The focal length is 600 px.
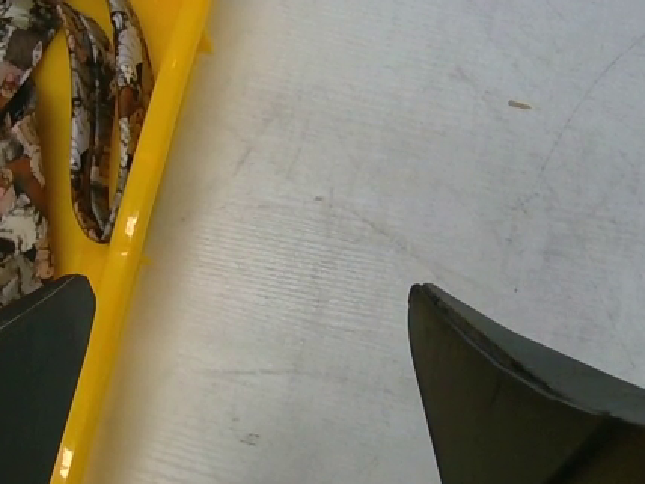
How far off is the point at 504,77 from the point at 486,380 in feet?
0.908

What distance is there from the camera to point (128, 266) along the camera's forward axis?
0.257 meters

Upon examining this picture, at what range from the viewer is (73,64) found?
28.4 centimetres

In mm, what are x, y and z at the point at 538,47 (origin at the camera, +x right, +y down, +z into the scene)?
(122, -111, 345)

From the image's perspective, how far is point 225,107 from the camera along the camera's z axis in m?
0.333

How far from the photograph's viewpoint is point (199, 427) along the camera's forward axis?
0.301 meters

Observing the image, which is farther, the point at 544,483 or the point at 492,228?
the point at 492,228

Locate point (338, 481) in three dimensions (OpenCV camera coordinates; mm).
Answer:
(7, 119, 299)

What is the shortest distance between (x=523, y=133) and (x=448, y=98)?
0.045 m

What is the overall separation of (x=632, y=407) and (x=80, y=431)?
229 millimetres

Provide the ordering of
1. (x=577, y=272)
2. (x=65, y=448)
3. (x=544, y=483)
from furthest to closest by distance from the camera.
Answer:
(x=577, y=272) → (x=65, y=448) → (x=544, y=483)

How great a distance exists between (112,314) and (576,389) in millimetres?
212

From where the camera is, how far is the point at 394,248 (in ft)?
1.055

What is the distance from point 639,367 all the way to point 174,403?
238 mm

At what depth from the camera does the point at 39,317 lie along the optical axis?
0.115m

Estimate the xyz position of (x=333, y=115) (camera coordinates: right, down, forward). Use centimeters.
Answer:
(0.6, -7.1, 33.4)

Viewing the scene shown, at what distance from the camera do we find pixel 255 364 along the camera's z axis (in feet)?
1.011

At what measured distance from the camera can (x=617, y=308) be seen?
0.320 meters

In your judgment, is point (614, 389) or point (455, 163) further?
point (455, 163)

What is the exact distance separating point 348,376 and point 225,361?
0.064m

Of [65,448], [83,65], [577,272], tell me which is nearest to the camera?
[65,448]

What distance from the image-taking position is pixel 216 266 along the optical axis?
317mm
